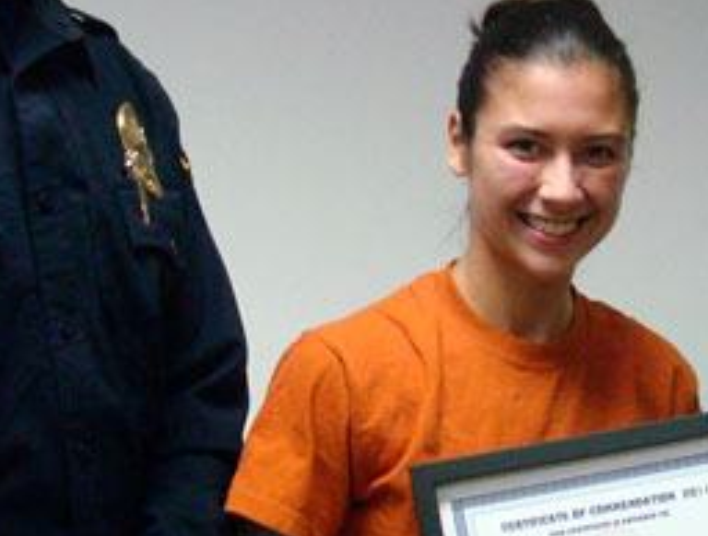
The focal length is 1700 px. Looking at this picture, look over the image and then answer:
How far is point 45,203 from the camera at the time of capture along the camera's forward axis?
1.50 metres

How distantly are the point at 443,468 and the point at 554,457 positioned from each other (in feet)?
0.34

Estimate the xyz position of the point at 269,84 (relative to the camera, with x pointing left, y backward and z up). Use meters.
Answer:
(0.15, -2.99, 0.32)

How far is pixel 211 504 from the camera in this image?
61.9 inches

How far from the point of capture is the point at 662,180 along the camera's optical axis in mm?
3240

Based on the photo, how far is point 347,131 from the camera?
3034 millimetres

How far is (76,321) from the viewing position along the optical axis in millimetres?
1495

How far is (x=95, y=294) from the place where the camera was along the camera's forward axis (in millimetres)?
1519

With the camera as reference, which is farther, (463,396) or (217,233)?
(217,233)

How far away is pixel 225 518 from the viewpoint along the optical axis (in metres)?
1.61

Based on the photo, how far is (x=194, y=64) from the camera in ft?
9.65

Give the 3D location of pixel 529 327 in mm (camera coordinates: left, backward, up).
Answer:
(-175, -1688, -59)

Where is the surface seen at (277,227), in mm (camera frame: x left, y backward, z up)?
(132, -3005, 71)

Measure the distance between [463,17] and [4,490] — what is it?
180 centimetres

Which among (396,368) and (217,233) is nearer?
(396,368)

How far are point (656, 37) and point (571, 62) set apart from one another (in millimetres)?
1611

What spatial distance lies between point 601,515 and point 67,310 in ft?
1.69

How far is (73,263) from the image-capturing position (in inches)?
59.1

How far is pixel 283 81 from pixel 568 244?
1.43m

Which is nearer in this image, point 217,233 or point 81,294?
point 81,294

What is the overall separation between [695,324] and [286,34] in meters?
0.98
